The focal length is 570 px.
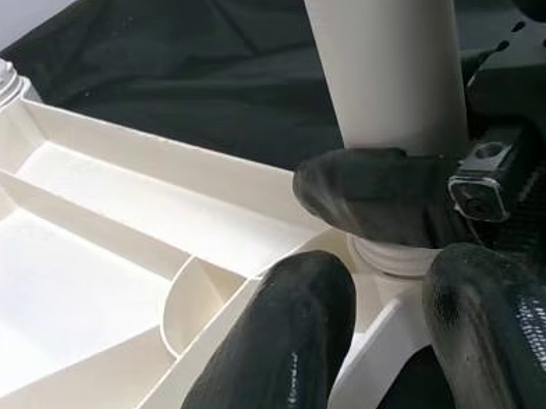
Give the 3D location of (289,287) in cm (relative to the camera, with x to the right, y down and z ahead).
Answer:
(0.2, 1.2, 8.0)

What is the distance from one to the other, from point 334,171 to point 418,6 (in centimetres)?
4.6

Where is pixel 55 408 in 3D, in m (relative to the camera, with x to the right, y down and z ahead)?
(-0.072, 0.068, 0.194)

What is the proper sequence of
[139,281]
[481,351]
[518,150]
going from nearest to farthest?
[481,351]
[518,150]
[139,281]

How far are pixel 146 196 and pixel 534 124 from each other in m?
0.217

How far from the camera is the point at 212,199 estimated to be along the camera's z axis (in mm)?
277

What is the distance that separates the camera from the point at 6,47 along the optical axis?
0.503 metres

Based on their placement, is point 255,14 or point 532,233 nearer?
point 532,233

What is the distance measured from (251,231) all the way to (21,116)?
0.185m

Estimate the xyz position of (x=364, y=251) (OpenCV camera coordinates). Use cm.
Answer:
(2.8, 1.4, 17.0)

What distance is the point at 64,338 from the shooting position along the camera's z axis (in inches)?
9.51

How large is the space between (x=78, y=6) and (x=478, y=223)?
48.3 centimetres

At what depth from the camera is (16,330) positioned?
0.256 meters

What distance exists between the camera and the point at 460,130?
14.6 cm

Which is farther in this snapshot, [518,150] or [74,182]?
[74,182]

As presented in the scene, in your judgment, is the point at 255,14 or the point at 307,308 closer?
the point at 307,308

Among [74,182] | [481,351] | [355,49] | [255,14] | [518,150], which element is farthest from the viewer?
[255,14]

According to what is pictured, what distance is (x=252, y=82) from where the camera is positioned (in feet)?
1.171

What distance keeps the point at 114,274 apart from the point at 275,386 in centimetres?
21.1

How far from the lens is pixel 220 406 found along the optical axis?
0.201 feet

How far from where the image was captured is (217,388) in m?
0.064

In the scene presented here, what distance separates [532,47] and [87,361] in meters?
0.161

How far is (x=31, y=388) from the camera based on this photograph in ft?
0.624
